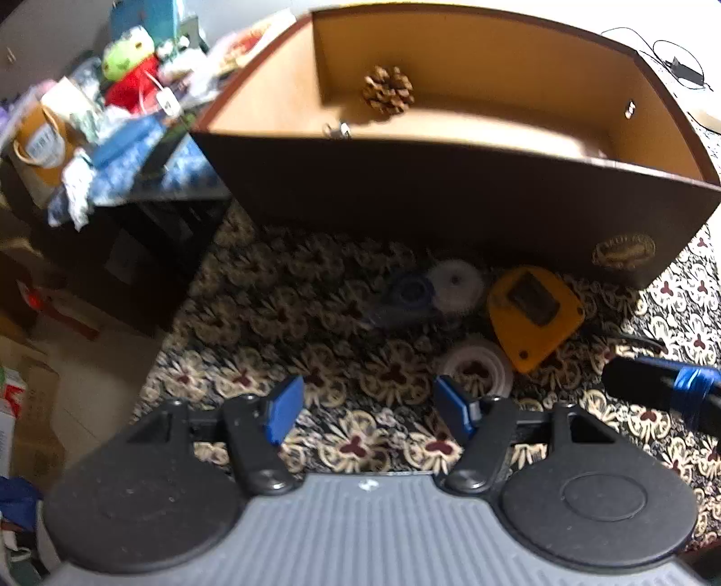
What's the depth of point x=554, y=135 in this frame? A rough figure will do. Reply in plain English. 26 cm, roughly.
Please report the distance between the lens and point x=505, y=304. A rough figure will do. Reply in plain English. It's 19 cm away.
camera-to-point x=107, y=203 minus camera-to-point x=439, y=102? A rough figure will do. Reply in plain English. Point x=107, y=203 is 9 cm farther back.
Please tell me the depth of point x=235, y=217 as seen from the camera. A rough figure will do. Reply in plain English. Roughly 28 cm from the viewpoint.
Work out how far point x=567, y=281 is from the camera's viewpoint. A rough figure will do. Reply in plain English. Looks like 20 cm.
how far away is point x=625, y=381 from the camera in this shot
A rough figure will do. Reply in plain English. Point x=625, y=381 sits about 10 cm away.
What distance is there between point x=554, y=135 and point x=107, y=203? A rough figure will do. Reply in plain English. Best guess: 61 cm.
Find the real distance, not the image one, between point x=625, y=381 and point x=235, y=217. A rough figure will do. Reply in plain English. Estimated: 30 cm.
